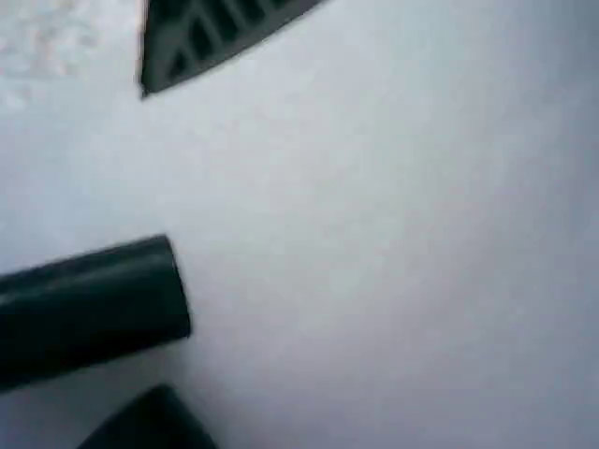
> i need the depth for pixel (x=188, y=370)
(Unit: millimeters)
Depth: 207 millimetres.
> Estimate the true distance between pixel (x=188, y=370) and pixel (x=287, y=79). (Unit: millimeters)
Straight line: 144 millimetres.
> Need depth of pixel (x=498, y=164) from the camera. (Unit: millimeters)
192 millimetres, roughly.
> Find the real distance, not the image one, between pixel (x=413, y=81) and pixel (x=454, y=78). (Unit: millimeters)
The distance is about 18 millimetres.
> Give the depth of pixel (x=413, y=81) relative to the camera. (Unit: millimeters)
Approximately 180 millimetres.
